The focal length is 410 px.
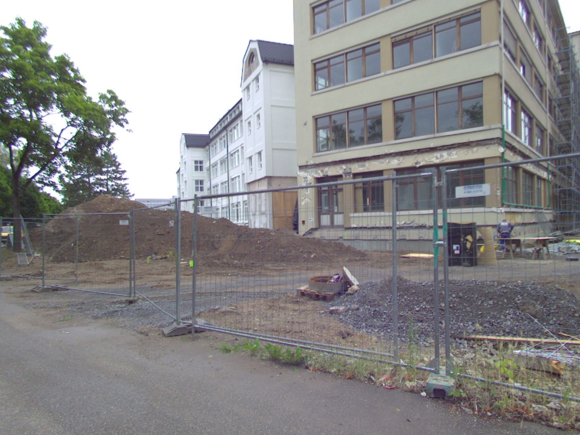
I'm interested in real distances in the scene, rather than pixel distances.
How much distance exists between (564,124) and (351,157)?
82.6ft

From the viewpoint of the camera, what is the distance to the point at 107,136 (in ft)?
65.3

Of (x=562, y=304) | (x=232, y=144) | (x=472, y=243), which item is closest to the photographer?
(x=562, y=304)

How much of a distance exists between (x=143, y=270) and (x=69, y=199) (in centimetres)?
6981

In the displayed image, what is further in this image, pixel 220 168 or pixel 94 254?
pixel 220 168

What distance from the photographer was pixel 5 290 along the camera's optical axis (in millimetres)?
11239

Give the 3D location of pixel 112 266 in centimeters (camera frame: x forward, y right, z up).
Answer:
(1666, -728, -194)

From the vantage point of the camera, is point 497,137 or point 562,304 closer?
point 562,304

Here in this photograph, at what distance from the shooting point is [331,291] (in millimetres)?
7841

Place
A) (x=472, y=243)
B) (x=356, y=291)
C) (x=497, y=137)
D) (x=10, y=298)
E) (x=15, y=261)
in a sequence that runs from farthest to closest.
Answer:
(x=497, y=137)
(x=15, y=261)
(x=472, y=243)
(x=10, y=298)
(x=356, y=291)

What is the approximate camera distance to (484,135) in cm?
2204

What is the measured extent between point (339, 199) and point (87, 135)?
19.6m

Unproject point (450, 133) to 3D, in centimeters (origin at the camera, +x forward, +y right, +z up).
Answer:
(2304, 889, 450)

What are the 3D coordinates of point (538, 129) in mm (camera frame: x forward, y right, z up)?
(34403, 20399, 6991)

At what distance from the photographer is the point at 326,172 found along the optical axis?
28.2m

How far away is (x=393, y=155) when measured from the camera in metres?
25.3

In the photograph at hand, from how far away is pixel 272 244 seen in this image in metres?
17.5

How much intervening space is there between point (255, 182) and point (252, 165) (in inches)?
70.7

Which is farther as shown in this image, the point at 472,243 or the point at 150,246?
the point at 150,246

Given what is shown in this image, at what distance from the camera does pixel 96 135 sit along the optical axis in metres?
20.2

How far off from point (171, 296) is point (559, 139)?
156 feet

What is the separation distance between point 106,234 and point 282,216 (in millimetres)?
22478

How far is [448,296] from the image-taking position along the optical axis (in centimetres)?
638
